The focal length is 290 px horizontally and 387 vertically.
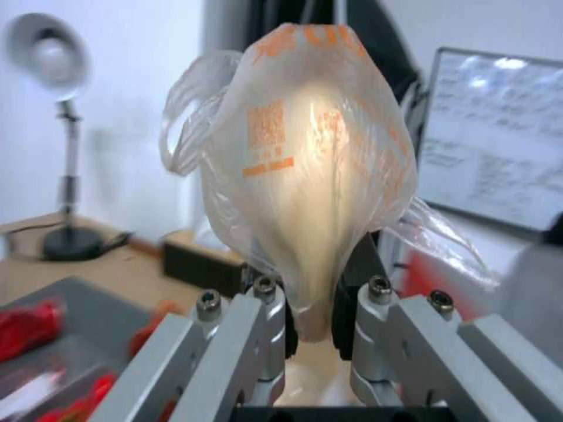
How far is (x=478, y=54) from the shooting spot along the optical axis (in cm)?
206.3

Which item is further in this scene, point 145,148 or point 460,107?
point 460,107

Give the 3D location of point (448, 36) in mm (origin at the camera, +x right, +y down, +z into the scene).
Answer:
(1280, -1008, 2171)

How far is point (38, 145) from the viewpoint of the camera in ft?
3.179

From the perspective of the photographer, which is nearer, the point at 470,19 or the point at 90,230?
the point at 90,230

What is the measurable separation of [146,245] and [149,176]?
0.160 m

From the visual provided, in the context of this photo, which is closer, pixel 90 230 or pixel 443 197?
pixel 90 230

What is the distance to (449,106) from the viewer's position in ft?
7.113

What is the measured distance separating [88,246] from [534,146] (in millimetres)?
2714

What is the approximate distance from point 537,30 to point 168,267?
2.679m

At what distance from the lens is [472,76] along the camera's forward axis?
2093mm

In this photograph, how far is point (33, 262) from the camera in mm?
717

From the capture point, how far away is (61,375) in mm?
451

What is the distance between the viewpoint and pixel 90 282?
27.23 inches

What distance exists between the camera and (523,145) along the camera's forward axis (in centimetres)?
205.9

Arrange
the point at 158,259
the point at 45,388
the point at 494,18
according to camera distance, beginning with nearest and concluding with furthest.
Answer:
1. the point at 45,388
2. the point at 158,259
3. the point at 494,18

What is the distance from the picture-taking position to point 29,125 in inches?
38.11

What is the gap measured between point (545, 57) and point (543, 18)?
20.1cm

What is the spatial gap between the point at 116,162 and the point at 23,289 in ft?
1.192

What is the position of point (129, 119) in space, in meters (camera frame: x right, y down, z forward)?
(-0.461, -0.205, 0.851)

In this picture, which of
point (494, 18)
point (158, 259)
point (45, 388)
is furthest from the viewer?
point (494, 18)

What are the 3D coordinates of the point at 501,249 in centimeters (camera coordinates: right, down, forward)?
(178.6, 24.1, 229.8)

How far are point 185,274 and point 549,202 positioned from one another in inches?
101.93
